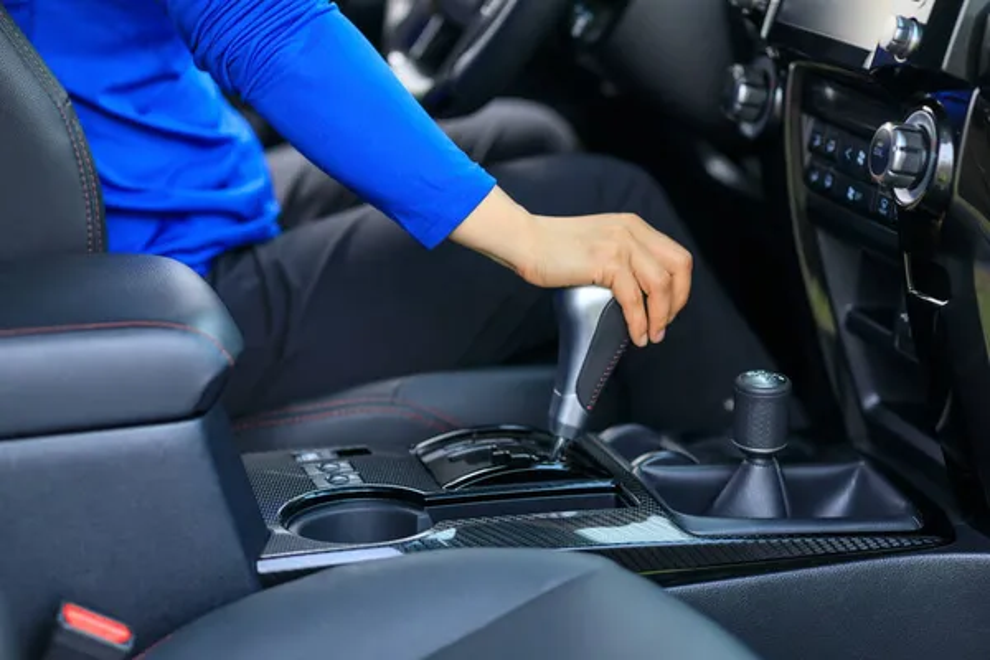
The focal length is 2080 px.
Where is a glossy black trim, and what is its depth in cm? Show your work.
Location: (571, 530)
Endpoints: (259, 500), (947, 540)
Size in the image = √((947 − 259)² + (540 − 500)²) = 689 px
Physical size ≈ 44.7 cm
Depth = focal length × physical size / size in the image = 2080 × 44.7 / 689 = 134.9 cm
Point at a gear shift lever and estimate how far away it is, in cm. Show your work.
Location: (584, 357)
Endpoints: (556, 459), (599, 287)
Size in the image = √((599 − 556)² + (459 − 287)²) = 177 px
Physical size ≈ 12.1 cm
Depth = focal length × physical size / size in the image = 2080 × 12.1 / 177 = 142.2 cm
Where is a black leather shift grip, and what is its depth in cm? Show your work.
Location: (603, 355)
Endpoints: (584, 408), (619, 306)
Size in the image = √((619 − 584)² + (408 − 306)²) = 108 px
Physical size ≈ 7.4 cm
Depth = focal length × physical size / size in the image = 2080 × 7.4 / 108 = 142.5 cm
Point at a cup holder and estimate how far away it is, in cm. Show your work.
Location: (360, 522)
Endpoints: (286, 523), (431, 520)
Size in the image = √((431 − 286)² + (523 − 520)²) = 145 px
Physical size ≈ 9.8 cm
Depth = focal length × physical size / size in the image = 2080 × 9.8 / 145 = 140.6 cm
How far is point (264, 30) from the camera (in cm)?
132.3
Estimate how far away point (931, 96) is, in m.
1.34
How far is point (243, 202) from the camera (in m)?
1.55
